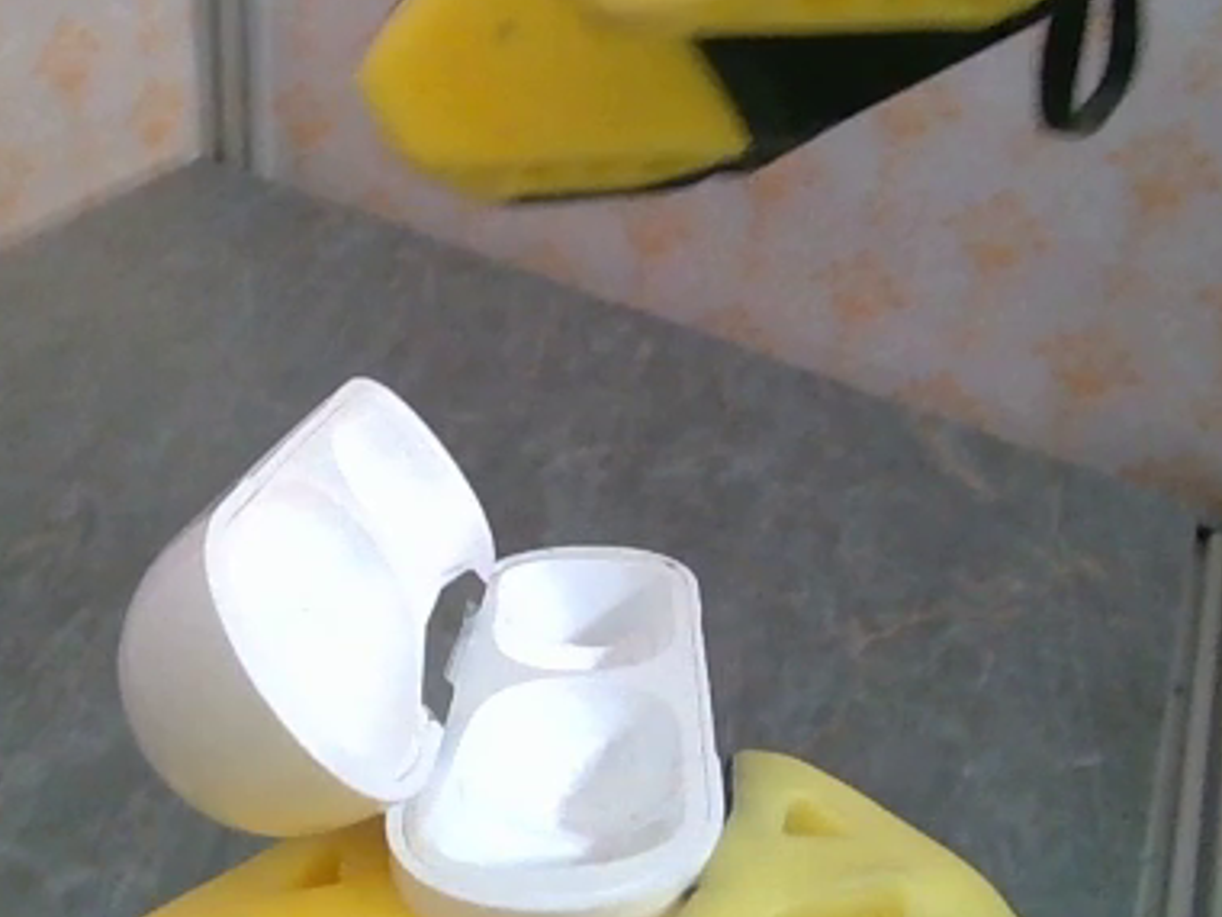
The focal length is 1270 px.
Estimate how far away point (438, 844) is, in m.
0.075
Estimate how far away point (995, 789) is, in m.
0.517
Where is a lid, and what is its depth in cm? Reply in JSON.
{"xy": [274, 629], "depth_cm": 7.4}
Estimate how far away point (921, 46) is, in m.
0.191
